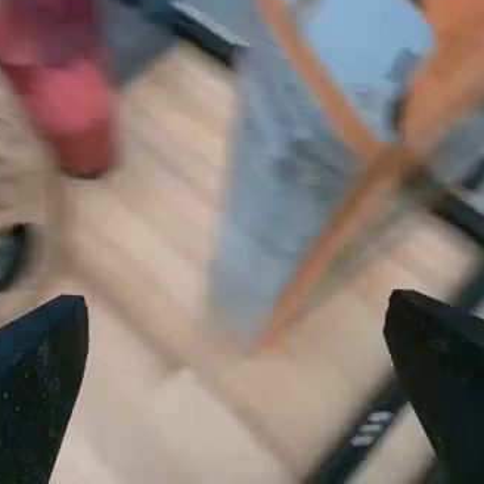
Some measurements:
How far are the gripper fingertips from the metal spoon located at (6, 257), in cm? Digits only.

32

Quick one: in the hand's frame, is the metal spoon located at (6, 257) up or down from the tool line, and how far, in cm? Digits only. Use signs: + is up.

-11

